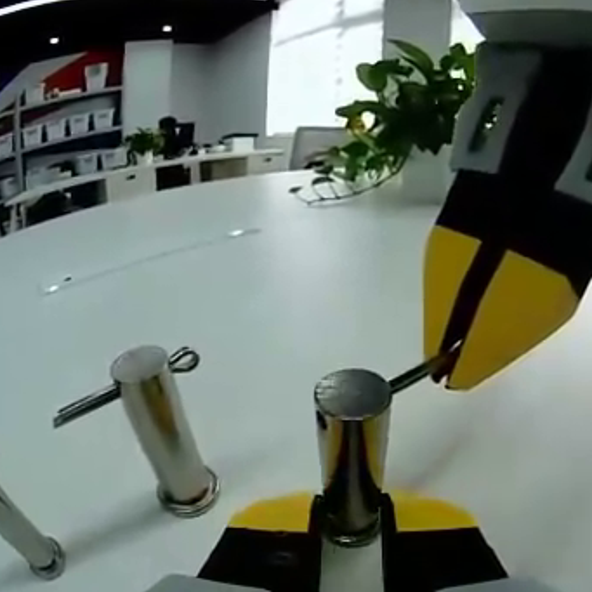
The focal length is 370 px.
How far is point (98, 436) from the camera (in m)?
0.15
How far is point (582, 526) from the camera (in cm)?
11.5
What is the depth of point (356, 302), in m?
0.29
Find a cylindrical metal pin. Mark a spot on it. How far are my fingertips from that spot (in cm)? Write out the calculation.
Where the fingertips would meet: pixel (353, 505), depth ≈ 11.6 cm
Cylindrical metal pin: pixel (349, 396), depth ≈ 9.2 cm
Ahead = object depth - fingertip depth = 9.2 - 11.6 = -2.4 cm
Right of the fingertips ≈ -0.2 cm
Down from the fingertips ≈ -4.2 cm
Total distance = √(ahead² + right² + down²) = √((-2.4)² + (-0.2)² + (-4.2)²) = 4.8 cm
